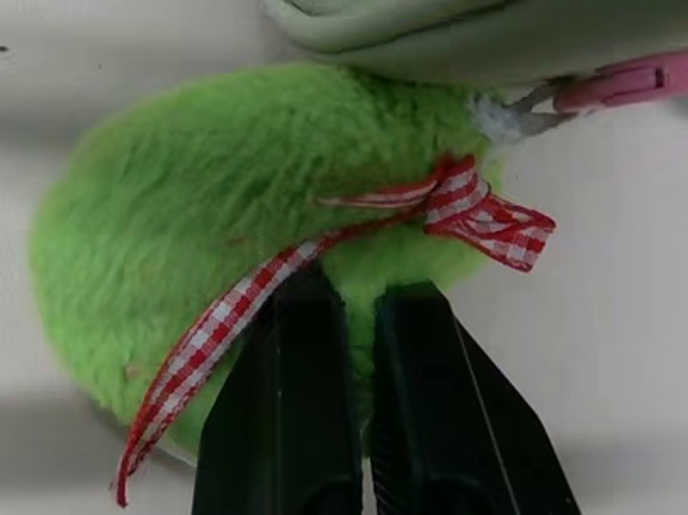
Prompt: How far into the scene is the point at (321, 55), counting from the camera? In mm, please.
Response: 87

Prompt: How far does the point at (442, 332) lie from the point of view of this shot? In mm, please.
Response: 78

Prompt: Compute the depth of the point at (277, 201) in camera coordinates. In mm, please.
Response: 83

